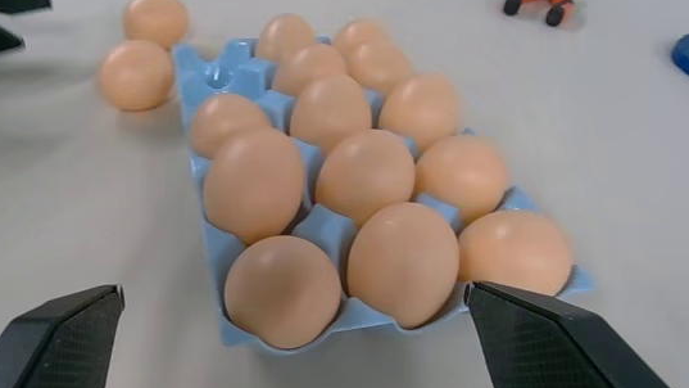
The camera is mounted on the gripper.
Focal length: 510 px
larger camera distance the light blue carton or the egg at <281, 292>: the light blue carton
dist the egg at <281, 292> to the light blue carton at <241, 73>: 17cm
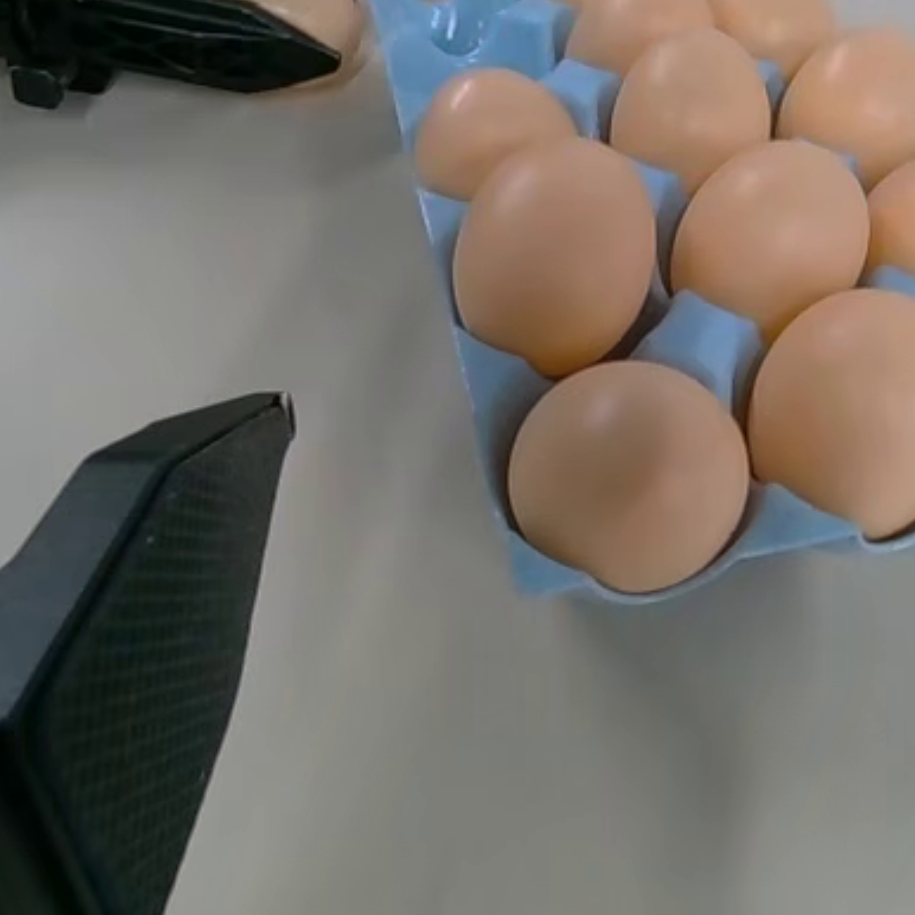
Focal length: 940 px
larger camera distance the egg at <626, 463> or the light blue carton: the light blue carton
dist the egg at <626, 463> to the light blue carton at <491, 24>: 17cm
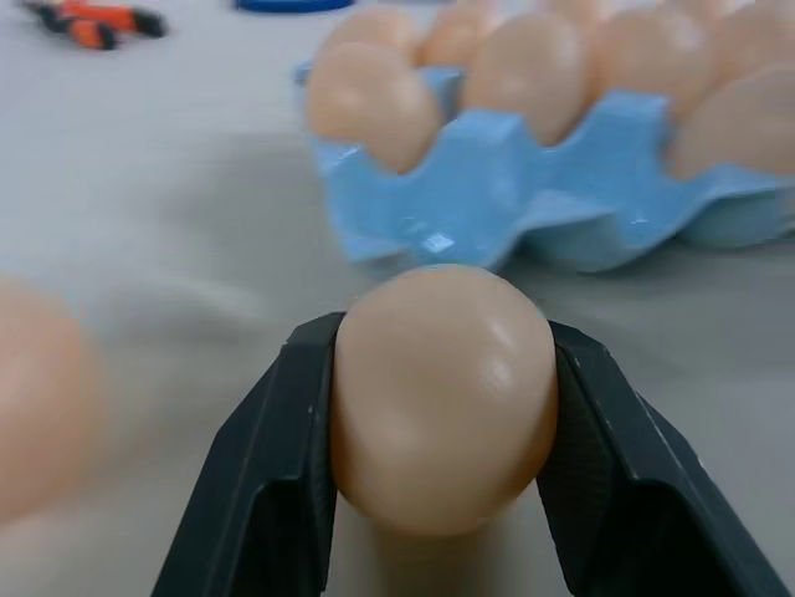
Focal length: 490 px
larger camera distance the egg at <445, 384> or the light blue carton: the light blue carton
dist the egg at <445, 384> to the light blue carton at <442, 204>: 7cm
